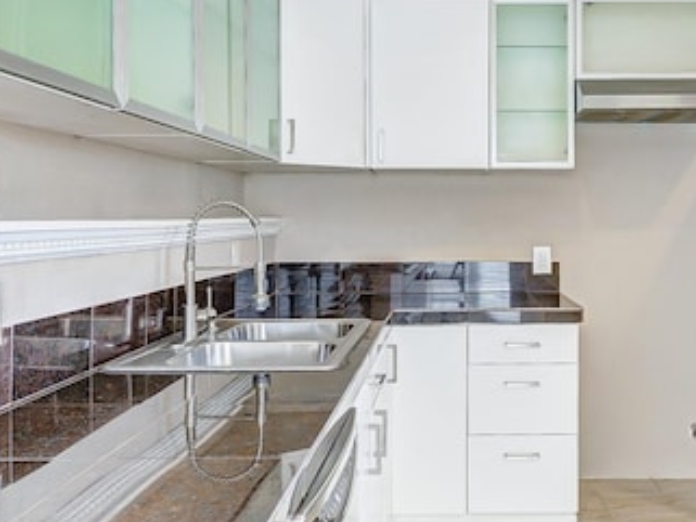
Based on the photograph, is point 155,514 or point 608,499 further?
point 608,499

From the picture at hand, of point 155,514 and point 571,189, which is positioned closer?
point 155,514

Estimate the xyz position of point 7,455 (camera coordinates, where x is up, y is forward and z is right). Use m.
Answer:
(-0.32, 1.40, -0.55)

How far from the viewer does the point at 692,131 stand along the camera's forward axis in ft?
11.0

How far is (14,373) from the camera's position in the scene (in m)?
1.75

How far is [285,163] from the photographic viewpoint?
9.61 feet

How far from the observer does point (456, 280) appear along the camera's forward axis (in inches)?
136

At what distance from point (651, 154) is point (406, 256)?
1223 millimetres

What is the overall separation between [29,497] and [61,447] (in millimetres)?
255

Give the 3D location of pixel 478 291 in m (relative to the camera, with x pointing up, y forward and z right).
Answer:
(-0.14, 3.45, 0.59)

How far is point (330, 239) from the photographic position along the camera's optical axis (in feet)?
11.7

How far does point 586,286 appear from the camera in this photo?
345cm

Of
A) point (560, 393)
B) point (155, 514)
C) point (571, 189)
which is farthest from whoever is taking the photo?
point (571, 189)

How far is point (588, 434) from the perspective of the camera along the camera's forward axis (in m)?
3.48

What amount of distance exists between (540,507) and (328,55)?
1933 mm

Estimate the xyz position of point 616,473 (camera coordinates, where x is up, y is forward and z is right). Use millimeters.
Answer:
(-986, 3461, 1245)

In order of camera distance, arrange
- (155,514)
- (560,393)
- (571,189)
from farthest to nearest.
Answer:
(571,189) > (560,393) > (155,514)

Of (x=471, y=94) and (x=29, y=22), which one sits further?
(x=471, y=94)

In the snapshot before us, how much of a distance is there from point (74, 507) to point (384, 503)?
163 centimetres

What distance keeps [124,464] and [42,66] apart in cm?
62

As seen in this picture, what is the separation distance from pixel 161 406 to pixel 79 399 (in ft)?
0.76

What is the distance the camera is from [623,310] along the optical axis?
343cm

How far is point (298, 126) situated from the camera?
9.63 feet
